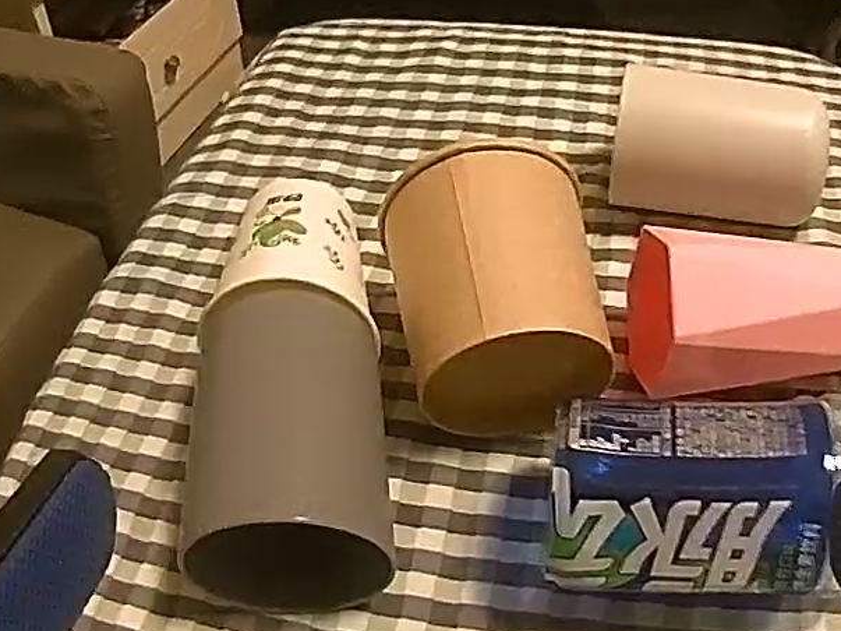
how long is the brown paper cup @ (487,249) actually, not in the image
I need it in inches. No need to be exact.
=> It measures roughly 4 in.
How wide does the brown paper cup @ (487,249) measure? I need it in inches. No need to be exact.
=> 3 in
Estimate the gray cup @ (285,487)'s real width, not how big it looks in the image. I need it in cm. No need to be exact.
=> The gray cup @ (285,487): about 6 cm.
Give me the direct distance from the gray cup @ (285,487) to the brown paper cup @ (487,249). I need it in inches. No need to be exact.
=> About 4 in.
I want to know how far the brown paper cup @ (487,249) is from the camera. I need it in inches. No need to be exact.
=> Estimated at 12 in.
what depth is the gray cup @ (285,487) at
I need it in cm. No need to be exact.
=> It's roughly 24 cm from the lens.
